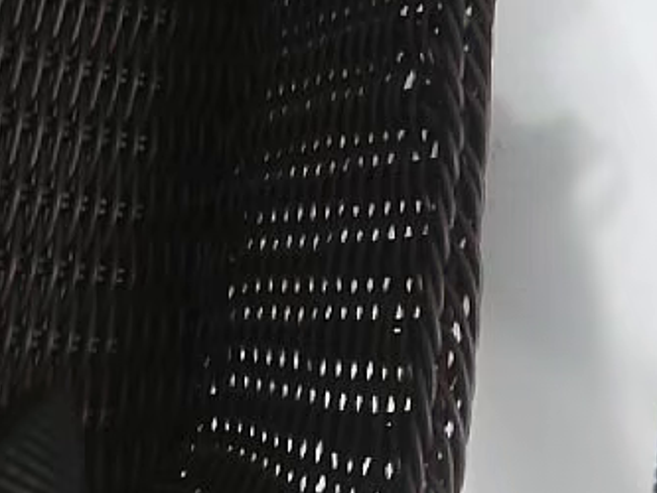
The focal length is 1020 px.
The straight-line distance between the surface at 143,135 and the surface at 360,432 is 5 in.
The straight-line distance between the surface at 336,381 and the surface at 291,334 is 1 in.
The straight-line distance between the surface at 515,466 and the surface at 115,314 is 7 in.
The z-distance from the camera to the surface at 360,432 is 11 in.
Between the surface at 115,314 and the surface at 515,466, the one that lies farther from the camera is the surface at 515,466.
